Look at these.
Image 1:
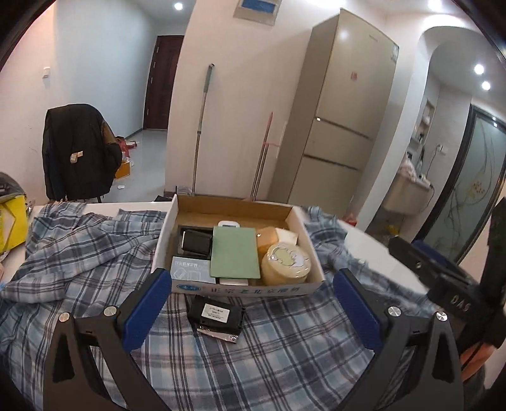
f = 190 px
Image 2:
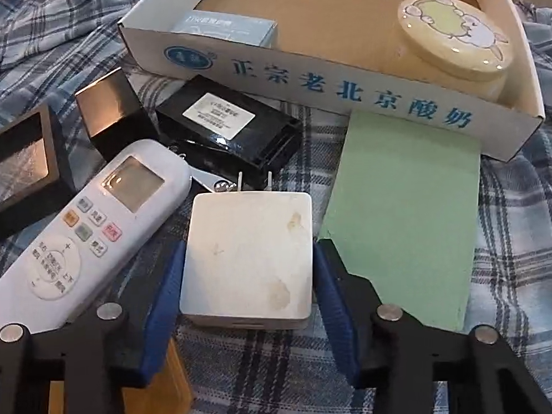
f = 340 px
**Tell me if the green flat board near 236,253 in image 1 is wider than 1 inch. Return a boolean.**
True

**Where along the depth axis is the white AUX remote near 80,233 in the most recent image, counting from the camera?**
Approx. 5.1 inches.

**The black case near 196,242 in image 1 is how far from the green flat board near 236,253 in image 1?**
Approx. 2.4 inches.

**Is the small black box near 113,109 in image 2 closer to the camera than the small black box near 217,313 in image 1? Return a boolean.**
True

